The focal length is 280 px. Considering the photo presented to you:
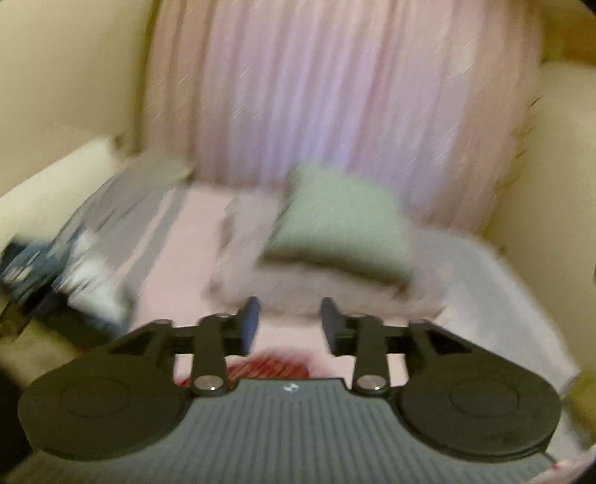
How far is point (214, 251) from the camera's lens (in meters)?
0.88

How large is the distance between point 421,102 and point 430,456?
1.71 meters

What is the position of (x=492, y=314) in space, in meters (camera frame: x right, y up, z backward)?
(0.807, -0.284, -0.887)

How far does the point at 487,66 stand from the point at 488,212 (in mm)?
1087

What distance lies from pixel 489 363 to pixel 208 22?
164.4cm

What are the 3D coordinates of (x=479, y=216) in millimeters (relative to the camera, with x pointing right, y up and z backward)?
(1405, 211, -1740)

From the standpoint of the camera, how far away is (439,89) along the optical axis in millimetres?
1275

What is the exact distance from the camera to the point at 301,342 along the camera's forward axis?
26.24 inches

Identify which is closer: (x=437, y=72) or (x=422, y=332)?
(x=422, y=332)

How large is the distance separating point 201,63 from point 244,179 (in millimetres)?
733

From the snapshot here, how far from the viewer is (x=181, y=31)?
1072mm

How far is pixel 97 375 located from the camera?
0.179 feet

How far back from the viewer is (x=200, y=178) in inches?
61.48

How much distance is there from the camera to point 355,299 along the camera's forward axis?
735mm

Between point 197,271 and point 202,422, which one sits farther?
point 197,271

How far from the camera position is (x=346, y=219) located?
2.387ft

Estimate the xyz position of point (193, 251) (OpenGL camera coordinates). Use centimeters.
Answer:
(-32.7, -2.3, -86.5)

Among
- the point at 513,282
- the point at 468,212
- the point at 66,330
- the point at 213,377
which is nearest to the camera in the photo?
the point at 213,377

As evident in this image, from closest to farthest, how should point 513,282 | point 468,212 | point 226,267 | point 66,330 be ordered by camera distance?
point 66,330, point 226,267, point 513,282, point 468,212

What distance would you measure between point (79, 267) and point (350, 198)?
0.73 meters

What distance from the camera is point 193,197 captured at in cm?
112.1

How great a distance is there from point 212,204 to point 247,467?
1131 millimetres

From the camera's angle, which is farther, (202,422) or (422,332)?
(422,332)
